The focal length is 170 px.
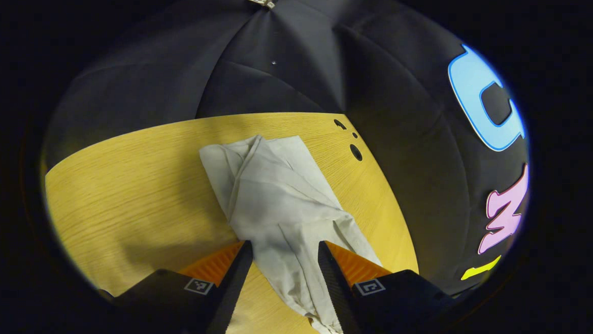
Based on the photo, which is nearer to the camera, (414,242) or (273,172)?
(273,172)

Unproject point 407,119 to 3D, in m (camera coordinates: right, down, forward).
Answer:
(0.308, -0.151, 0.356)

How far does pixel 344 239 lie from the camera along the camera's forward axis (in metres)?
0.204

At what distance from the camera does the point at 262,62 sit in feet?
1.369

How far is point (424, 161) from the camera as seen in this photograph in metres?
0.360

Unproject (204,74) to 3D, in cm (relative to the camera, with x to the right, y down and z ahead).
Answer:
(-25.7, -30.7, 34.1)

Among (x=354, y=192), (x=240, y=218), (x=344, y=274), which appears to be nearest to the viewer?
(x=344, y=274)

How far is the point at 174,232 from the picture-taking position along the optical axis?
0.292 feet

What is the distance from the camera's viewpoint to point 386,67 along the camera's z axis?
31.4 centimetres

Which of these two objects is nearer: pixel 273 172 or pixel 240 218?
pixel 240 218

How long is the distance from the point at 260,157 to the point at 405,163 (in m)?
0.450

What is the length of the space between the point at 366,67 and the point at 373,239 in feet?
1.669

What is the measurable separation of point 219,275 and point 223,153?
0.400 ft

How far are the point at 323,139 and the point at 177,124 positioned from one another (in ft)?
0.862

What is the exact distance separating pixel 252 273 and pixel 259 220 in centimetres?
6.2

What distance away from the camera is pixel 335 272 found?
0.080 meters

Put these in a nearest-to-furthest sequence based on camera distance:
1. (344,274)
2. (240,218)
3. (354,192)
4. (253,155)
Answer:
(344,274) → (240,218) → (253,155) → (354,192)

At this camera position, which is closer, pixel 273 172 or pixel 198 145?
pixel 198 145

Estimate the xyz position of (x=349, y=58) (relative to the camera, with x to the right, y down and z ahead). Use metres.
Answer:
(0.173, -0.386, 0.383)

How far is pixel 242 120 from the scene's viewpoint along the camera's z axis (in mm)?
193

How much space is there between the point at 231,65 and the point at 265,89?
0.519 feet

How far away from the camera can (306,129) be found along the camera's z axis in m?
0.298

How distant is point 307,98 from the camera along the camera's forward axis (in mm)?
556
